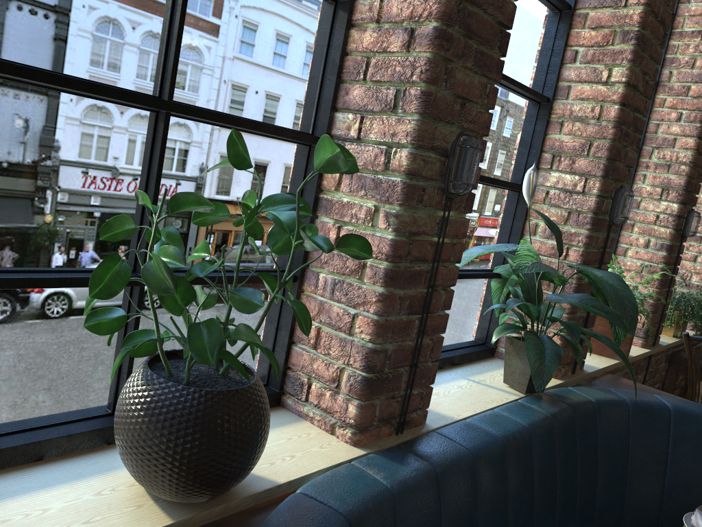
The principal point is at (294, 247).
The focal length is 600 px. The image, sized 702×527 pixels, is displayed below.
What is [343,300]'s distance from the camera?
142 centimetres

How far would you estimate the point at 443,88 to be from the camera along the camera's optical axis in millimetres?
1328

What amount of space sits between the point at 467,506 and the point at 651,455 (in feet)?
3.70

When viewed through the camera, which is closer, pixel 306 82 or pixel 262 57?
pixel 262 57

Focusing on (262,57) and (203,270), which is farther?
(262,57)

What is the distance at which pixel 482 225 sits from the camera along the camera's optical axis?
2.21 m

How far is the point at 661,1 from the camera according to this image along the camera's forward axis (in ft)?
7.12

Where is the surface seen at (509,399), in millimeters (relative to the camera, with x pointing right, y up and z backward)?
(691, -484, -1935)

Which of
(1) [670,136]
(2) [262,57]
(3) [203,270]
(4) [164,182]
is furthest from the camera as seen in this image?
(1) [670,136]

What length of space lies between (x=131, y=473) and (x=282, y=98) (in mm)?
844

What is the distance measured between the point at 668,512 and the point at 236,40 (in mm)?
2181

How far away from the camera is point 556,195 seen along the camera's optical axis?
89.6 inches

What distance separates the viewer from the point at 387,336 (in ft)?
4.53

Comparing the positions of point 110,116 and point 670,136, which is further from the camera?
point 670,136

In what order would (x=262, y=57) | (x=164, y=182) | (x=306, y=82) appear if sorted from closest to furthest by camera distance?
(x=164, y=182) < (x=262, y=57) < (x=306, y=82)

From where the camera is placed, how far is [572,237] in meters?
2.23

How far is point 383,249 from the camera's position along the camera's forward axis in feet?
4.41

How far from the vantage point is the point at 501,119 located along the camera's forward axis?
2.13m

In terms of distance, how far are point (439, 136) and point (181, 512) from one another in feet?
3.04

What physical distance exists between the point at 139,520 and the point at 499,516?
38.9 inches

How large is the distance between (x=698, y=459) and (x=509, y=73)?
1.52 metres

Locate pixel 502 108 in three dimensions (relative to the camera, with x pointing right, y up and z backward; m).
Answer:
(0.73, 0.49, -2.12)

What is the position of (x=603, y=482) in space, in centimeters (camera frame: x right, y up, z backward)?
(106, -80, -207)
